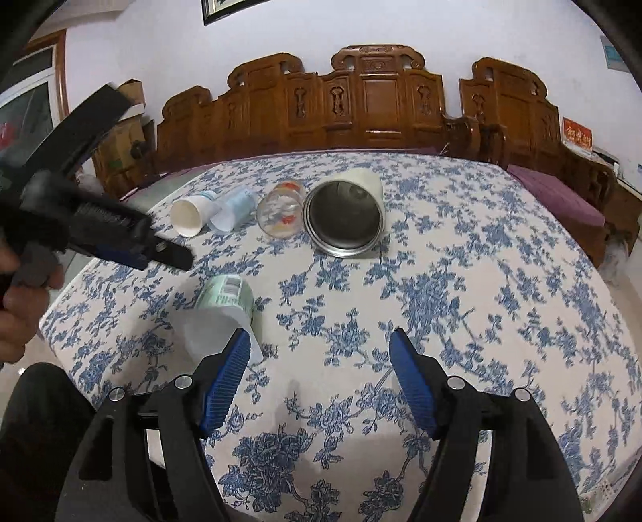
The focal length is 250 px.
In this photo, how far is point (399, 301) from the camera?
223 millimetres

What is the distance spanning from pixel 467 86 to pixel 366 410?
1533 millimetres

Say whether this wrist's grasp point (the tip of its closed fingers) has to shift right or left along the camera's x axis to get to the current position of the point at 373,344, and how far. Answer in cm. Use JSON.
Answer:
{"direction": "right", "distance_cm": 4.3}

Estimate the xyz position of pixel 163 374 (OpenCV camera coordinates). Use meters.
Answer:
(-0.144, 0.096, 0.180)

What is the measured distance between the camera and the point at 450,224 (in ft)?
1.051

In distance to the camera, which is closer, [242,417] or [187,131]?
[242,417]

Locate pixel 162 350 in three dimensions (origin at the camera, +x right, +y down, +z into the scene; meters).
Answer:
(-0.157, 0.079, 0.202)

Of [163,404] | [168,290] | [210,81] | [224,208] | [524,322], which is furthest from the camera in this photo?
[210,81]

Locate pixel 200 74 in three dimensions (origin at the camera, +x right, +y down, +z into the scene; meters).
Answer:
(-0.875, -1.435, 1.216)

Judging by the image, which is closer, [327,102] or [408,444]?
[408,444]

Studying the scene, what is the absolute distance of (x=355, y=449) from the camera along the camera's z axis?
127 mm

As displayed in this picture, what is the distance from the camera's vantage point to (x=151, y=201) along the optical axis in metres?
0.640

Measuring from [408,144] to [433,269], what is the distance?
3.859ft

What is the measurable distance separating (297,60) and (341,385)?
63.54 inches

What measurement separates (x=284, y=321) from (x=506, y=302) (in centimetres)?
22.4

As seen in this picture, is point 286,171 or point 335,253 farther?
point 286,171

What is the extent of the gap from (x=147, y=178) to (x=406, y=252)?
204.4 cm

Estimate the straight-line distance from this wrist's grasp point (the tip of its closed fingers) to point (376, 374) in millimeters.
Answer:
71

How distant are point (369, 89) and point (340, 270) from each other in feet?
4.259

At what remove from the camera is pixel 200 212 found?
1.176 ft

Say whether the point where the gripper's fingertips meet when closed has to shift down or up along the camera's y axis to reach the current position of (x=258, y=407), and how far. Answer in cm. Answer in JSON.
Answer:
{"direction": "down", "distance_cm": 6.3}

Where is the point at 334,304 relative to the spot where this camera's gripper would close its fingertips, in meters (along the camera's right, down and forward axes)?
(0.012, -0.005, 0.101)

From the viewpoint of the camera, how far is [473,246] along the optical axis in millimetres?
274

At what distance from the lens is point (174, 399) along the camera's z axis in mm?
64

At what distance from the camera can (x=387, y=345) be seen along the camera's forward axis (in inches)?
7.42

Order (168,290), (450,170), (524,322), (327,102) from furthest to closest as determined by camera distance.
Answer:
(327,102), (450,170), (168,290), (524,322)

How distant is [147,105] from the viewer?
142.4 centimetres
